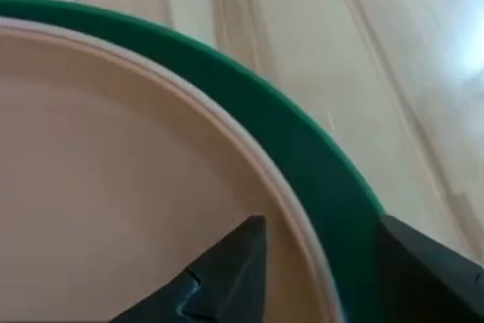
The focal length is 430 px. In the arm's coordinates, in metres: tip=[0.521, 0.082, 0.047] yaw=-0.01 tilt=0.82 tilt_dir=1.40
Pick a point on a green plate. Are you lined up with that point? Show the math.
Green plate: pixel (340, 202)
Spot straight below the gripper: (331, 238)
Offset right in the image ≈ 0.008 m
Offset up in the image ≈ 0.018 m
Image right, in the arm's axes = (cos(yaw), sin(yaw)) = (cos(-0.01), sin(-0.01)) = (1.000, -0.010)
Image up, in the arm's axes = (-sin(yaw), cos(yaw)) = (0.010, 1.000)
Move = offset right × image right + offset up × image up = 0.008 × (1.000, -0.010) + 0.018 × (0.010, 1.000) = (0.008, 0.018) m
Goal = tip + move = (0.521, 0.082) + (0.008, 0.018) = (0.529, 0.100) m
Length of the move = √(0.008² + 0.018²) = 0.01970 m
Lined up (within 0.02 m)? 0.01970 < 0.02, so yes
